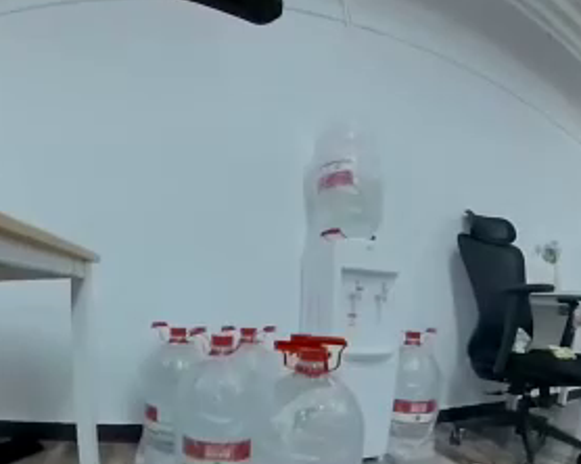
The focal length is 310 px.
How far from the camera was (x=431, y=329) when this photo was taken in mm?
1337

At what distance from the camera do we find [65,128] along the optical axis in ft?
3.794

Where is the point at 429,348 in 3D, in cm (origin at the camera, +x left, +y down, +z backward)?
(-61.5, 45.5, -130.2)

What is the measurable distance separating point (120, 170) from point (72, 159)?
210mm

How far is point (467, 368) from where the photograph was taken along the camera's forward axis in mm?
1632

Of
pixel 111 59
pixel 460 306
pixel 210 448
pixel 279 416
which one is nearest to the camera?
pixel 279 416

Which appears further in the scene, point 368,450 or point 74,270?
point 368,450

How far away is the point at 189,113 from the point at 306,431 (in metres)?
1.294

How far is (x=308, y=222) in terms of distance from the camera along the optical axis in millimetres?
1412

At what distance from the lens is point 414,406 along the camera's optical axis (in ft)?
3.748

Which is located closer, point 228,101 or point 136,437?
point 136,437

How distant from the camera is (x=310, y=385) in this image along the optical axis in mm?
589

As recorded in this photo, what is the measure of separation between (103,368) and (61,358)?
184 millimetres

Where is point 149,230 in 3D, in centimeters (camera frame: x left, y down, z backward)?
(54.2, -2.7, -118.3)

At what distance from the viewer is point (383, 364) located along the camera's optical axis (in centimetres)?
111.6

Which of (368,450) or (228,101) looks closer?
(368,450)

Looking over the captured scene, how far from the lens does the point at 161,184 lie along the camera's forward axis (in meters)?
1.241

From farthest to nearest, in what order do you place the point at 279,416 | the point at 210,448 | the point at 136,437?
1. the point at 136,437
2. the point at 210,448
3. the point at 279,416

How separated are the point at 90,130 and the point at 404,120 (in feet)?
4.909

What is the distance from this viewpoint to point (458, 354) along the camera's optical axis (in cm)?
161.9

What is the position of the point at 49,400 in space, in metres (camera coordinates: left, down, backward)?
(0.957, 0.623, -0.888)

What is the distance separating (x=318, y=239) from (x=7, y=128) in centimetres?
140.0

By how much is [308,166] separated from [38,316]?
130.4 centimetres
